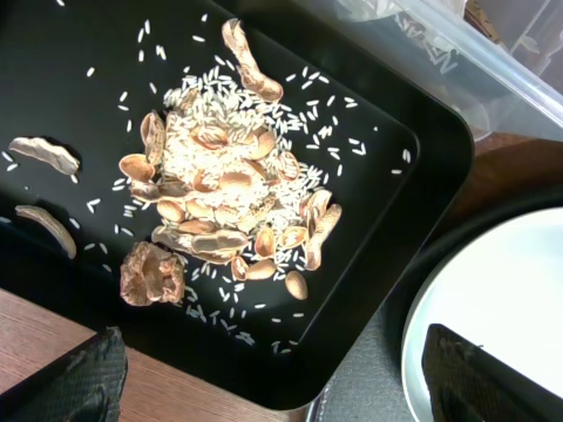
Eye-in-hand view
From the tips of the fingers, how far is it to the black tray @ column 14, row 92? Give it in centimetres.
About 20.1cm.
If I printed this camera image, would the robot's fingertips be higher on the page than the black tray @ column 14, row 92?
No.
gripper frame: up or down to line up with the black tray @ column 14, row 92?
Up.
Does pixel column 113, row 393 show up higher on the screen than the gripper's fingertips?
No.
